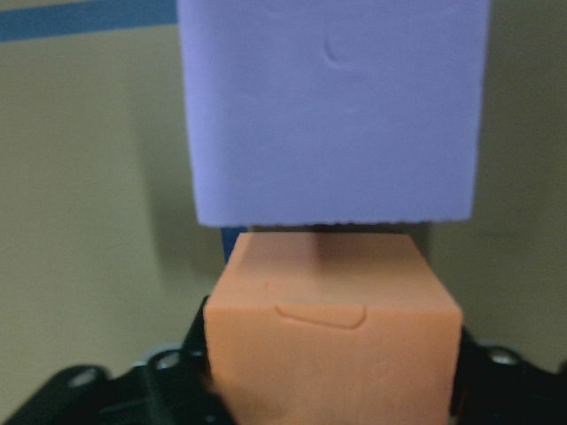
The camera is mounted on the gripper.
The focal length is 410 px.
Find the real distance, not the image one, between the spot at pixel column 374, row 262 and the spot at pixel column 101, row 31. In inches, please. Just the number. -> 4.6
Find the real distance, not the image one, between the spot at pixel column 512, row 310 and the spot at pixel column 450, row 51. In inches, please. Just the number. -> 4.6
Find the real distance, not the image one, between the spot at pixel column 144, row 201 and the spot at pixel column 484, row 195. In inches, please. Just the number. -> 4.8
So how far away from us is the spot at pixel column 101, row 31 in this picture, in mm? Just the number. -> 139
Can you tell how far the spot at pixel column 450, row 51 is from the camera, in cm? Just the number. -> 7.9
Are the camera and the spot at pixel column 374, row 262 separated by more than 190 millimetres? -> Nope.
